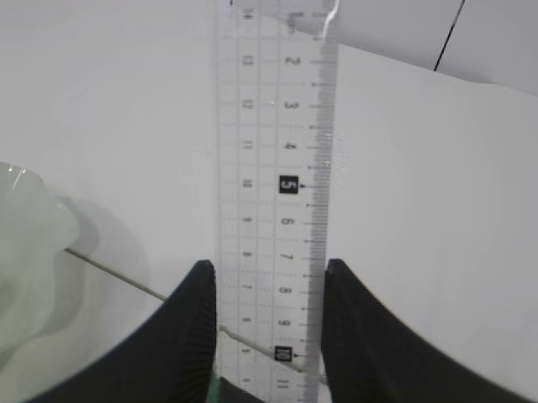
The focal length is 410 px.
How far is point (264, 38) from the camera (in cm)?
9.5
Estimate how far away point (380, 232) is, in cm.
39.5
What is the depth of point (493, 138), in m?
0.549
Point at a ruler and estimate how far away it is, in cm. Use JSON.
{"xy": [275, 69], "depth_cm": 9.7}
